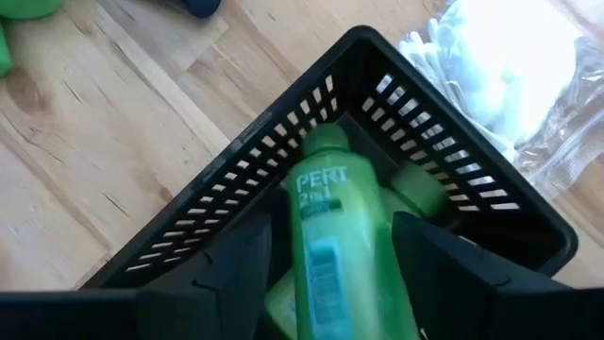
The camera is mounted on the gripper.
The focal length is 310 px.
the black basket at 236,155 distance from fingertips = 4.3 centimeters
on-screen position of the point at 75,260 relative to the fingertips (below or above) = below
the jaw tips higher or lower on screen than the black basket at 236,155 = lower
